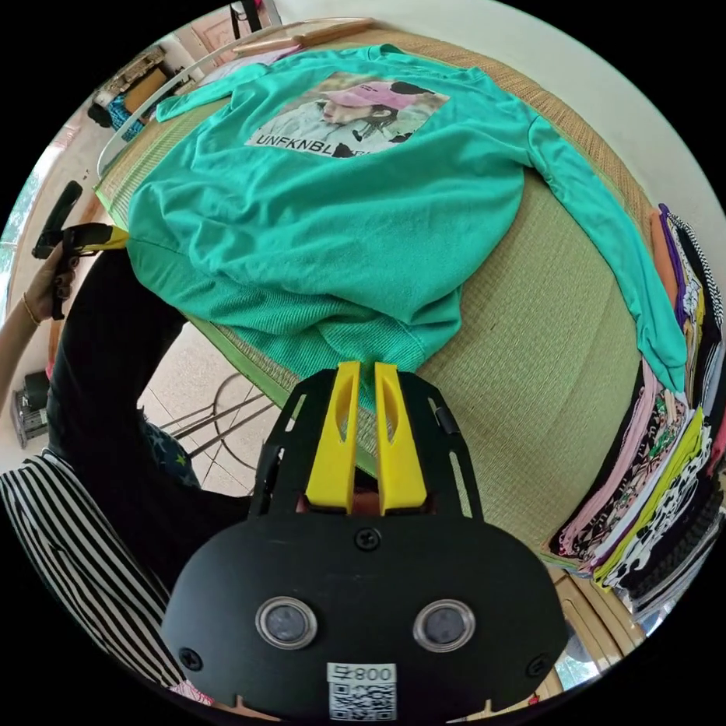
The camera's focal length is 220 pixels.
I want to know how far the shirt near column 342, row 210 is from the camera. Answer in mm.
204
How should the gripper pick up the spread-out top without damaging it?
Pinch the fabric gently near an edge and lift slowly so it does not stretch or snag.
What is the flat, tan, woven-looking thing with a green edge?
It is a woven mat.
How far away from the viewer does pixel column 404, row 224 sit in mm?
202
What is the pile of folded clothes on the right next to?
It is next to a sleeve of the green sweatshirt.
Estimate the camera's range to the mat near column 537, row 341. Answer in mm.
226
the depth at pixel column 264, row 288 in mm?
208
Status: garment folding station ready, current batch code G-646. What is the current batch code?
G-646
